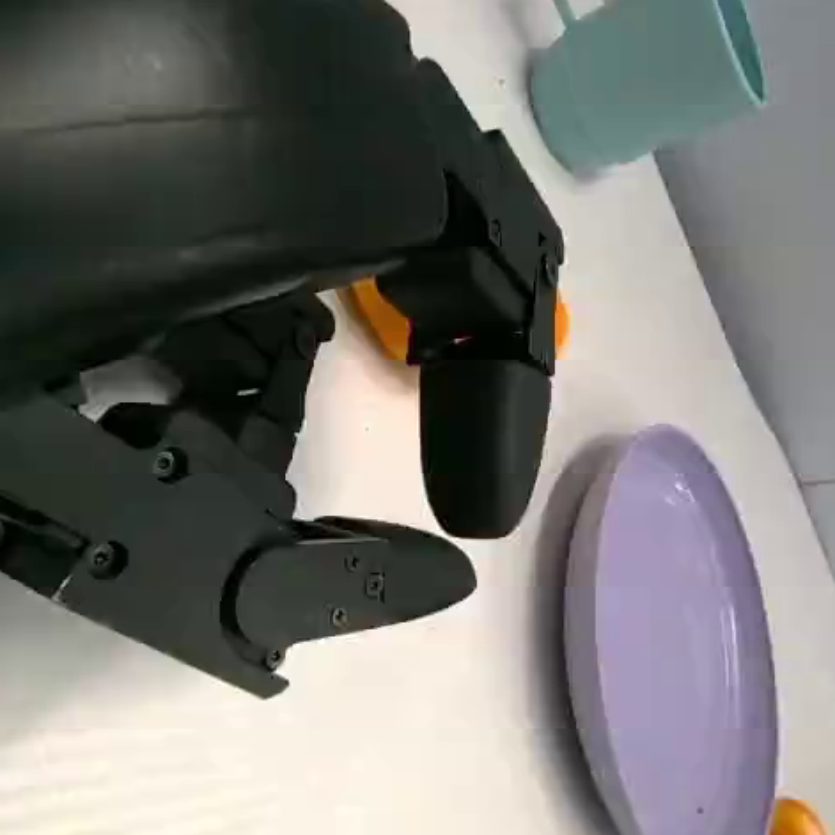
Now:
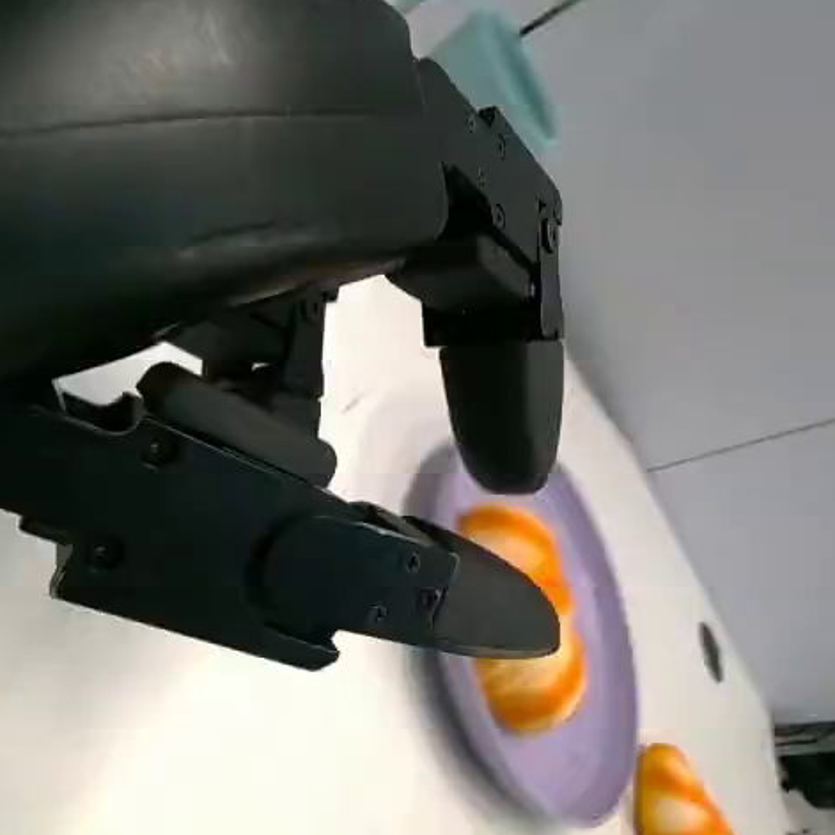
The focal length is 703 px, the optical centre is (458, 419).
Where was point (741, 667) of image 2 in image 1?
out of view
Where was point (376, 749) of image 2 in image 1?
[492, 783]
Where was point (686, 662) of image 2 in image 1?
[825, 705]
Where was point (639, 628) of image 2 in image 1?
[777, 660]
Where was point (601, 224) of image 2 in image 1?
[788, 201]
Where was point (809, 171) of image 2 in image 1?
out of view
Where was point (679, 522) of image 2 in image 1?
[830, 543]
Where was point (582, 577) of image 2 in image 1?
[727, 601]
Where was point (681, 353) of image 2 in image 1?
out of view
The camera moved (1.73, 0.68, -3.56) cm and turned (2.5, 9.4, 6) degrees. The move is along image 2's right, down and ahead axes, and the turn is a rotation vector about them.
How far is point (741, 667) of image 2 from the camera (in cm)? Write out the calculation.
Match in image 1: out of view, so can't triangulate
Depth ≈ 74.9 cm
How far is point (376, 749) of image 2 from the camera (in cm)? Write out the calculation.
Match in image 1: (492, 783)
Lens distortion: small
Without the rotation = (492, 783) rotated by (-2.5, -9.4, -6) degrees = (417, 824)
Shift in y = 824 - 749 = 75 px
Pixels from centre = 824 - 419 = 405 px
Depth = (focal length * move down - pixels from centre * move ahead) / shift = (703 * 0.68 - 405 * (-3.56)) / 75 = (478.04 - (-1441.8)) / 75 = 1919.84 / 75 = 25.6 cm
